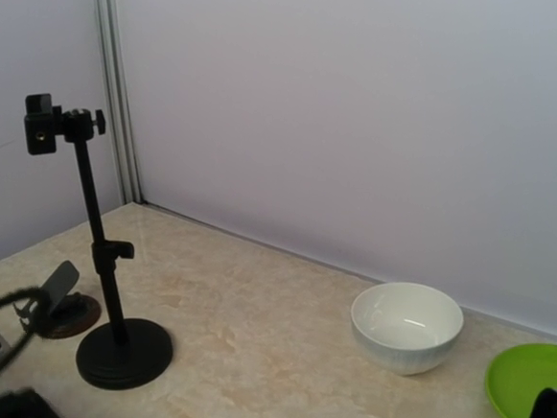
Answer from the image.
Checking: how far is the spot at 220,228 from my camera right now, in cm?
87.7
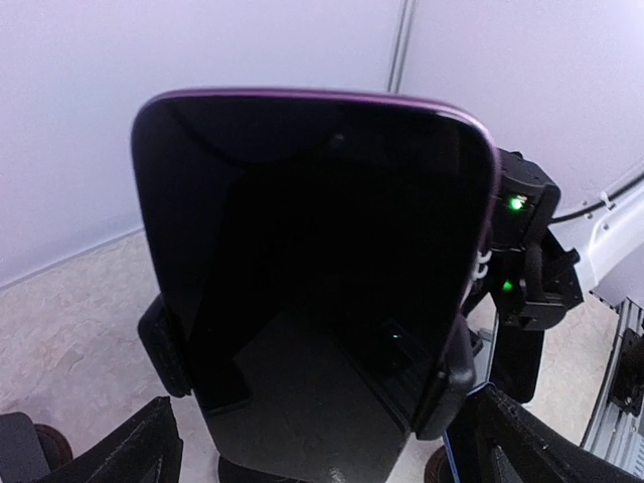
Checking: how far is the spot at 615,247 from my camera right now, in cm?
21.7
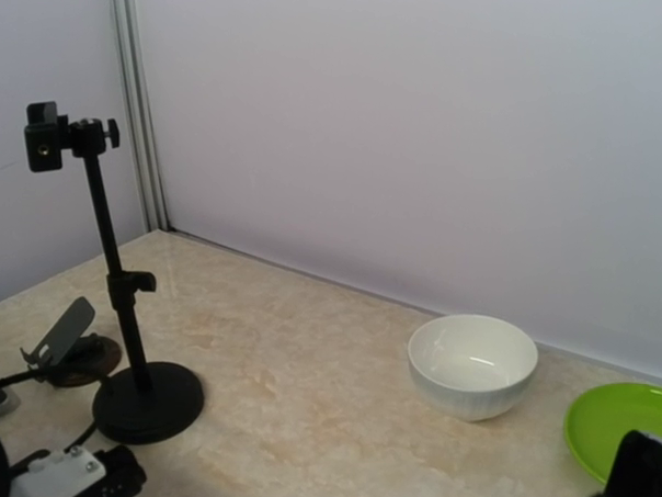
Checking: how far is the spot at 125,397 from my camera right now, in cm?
52.2
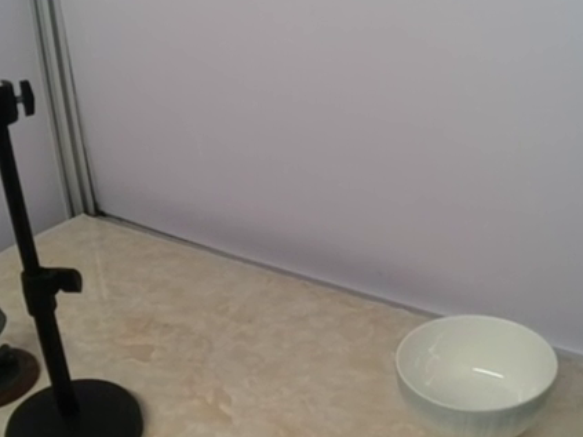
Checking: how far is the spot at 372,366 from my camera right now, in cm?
60.7
